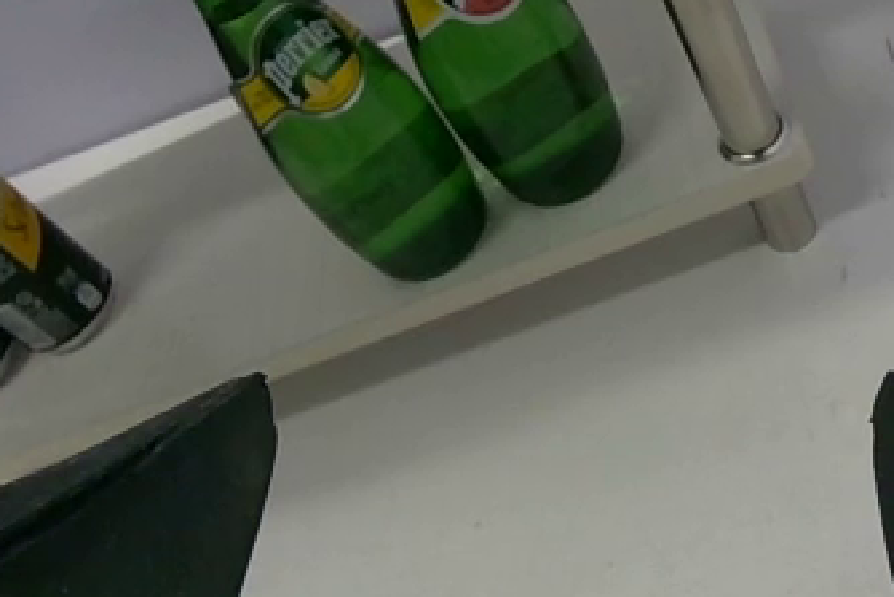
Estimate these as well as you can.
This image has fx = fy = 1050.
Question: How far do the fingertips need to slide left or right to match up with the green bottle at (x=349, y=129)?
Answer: left by 9.5 centimeters

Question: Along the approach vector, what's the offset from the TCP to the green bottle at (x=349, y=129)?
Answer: 22.0 centimeters

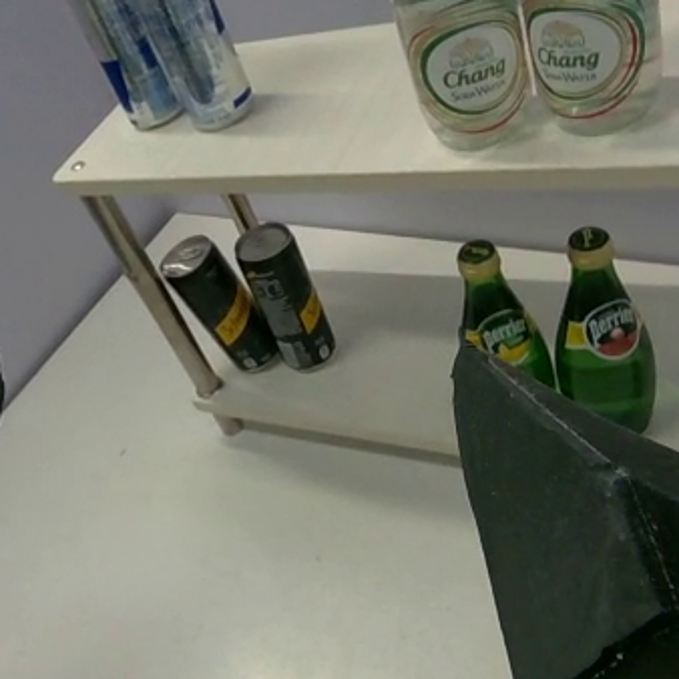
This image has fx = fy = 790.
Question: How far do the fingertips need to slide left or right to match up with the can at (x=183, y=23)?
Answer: left by 4.6 centimeters

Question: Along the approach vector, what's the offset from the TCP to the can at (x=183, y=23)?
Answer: 39.8 centimeters

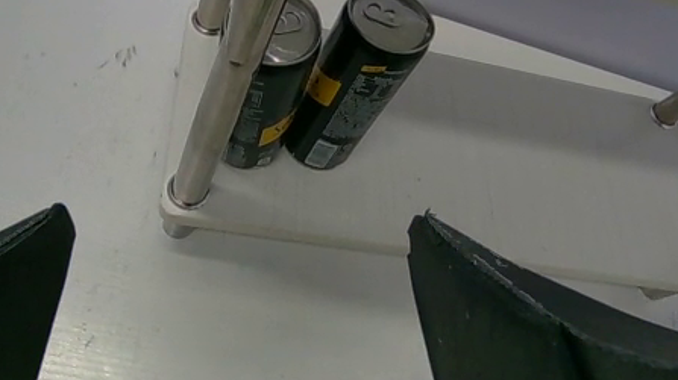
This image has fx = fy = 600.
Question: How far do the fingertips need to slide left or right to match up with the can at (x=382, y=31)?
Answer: right by 7.4 centimeters

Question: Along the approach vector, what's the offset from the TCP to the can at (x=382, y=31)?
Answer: 19.6 centimeters

